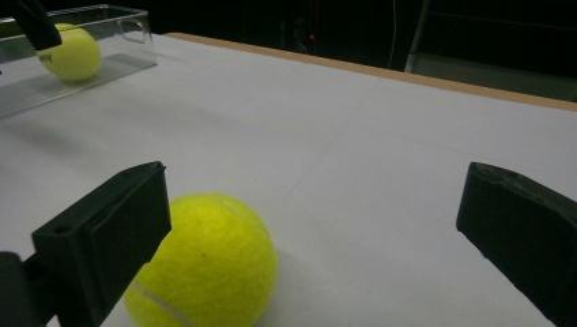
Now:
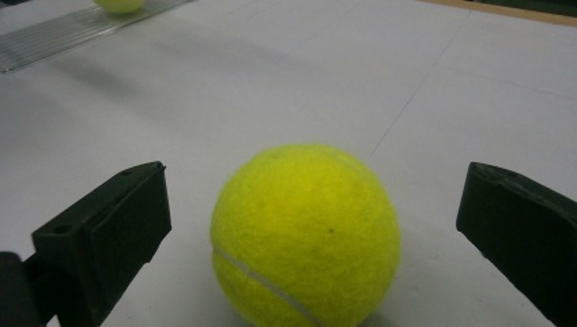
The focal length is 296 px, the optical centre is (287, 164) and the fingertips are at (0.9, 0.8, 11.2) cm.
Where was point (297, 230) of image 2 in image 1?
[178, 256]
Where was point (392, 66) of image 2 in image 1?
[311, 124]
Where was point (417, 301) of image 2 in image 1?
[306, 319]
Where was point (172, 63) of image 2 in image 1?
[118, 124]
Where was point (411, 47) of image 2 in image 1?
[329, 108]
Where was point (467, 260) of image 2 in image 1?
[351, 283]
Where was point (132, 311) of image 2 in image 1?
out of view
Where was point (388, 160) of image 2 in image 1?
[297, 203]
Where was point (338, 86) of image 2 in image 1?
[263, 142]
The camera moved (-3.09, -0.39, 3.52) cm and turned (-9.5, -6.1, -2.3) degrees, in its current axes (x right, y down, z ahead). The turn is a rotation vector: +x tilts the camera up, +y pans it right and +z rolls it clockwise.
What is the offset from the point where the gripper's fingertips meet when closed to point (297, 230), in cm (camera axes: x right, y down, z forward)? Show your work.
Match in image 1: (178, 256)
Lens distortion: small
Without the rotation = (178, 256) rotated by (9.5, 6.1, 2.3) degrees = (213, 199)
Shift in x = 213 - 297 = -84 px
Pixels from centre = 213 - 287 = -74 px
Depth = (focal length × move right - pixels from centre × move ahead) / shift = (296 × (-3.09) - (-74) × 3.52) / (-84) = (-914.64 - (-260.48)) / (-84) = -654.16 / (-84) = 7.8 cm
Right of the camera = (x - centre x) × depth / focal length = (297 - 287) × 7.8 / 296 = 0.3 cm
Down from the camera = (y - centre y) × depth / focal length = (230 - 164) × 7.8 / 296 = 1.7 cm
Offset = (right, down, depth) - fingertips = (0.3, 1.7, 7.8) - (0.9, 0.8, 11.2) = (-0.6, 0.9, -3.4) cm
Between the fingers? maybe
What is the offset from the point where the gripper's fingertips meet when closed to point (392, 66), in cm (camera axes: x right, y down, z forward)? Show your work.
Match in image 1: (311, 124)
Lens distortion: small
Without the rotation = (311, 124) rotated by (9.5, 6.1, 2.3) degrees = (347, 73)
Shift in x = 347 - 392 = -45 px
Pixels from centre = 347 - 287 = 60 px
Depth = (focal length × move right - pixels from centre × move ahead) / shift = (296 × (-3.09) - 60 × 3.52) / (-45) = (-914.64 - 211.2) / (-45) = -1125.84 / (-45) = 25.0 cm
Right of the camera = (x - centre x) × depth / focal length = (392 - 287) × 25.0 / 296 = 8.9 cm
Down from the camera = (y - centre y) × depth / focal length = (66 - 164) × 25.0 / 296 = -8.3 cm
Offset = (right, down, depth) - fingertips = (8.9, -8.3, 25.0) - (0.9, 0.8, 11.2) = (8.0, -9.1, 13.8) cm
Between the fingers? no
